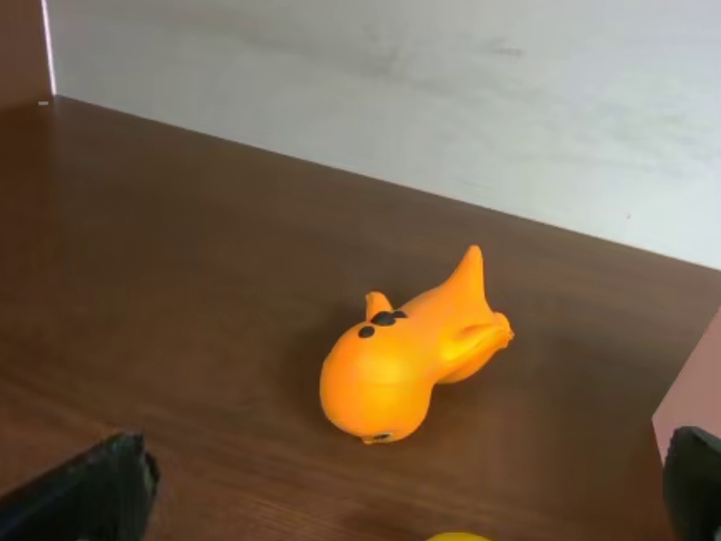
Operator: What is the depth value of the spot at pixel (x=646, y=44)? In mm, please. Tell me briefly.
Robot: The spot at pixel (x=646, y=44) is at a depth of 498mm.
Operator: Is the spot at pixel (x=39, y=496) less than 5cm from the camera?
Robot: nope
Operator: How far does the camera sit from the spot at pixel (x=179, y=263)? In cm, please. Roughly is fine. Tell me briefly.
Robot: The depth of the spot at pixel (x=179, y=263) is 44cm.
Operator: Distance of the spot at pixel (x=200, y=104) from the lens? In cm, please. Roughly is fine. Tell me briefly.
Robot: The range from the camera to the spot at pixel (x=200, y=104) is 66cm.
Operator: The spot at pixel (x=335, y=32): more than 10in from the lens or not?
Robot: yep
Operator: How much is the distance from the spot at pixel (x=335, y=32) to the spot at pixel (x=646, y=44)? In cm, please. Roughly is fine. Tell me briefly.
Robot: The distance of the spot at pixel (x=335, y=32) from the spot at pixel (x=646, y=44) is about 32cm.
